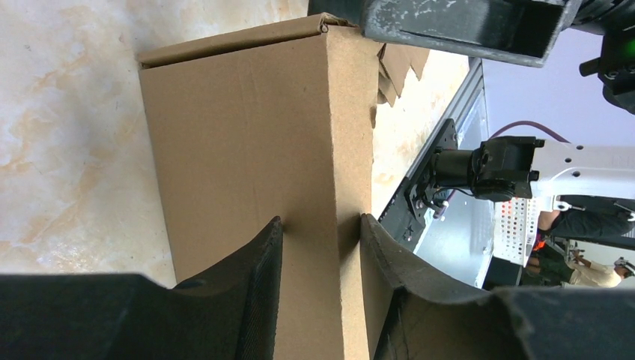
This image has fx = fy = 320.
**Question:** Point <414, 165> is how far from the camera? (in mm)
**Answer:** Approx. 493 mm.

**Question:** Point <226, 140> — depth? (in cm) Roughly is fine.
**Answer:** Approx. 15 cm.

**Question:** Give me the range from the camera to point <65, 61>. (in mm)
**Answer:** Approx. 162 mm.

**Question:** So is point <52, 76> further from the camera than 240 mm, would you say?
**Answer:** No.

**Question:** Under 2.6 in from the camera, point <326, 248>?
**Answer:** No.

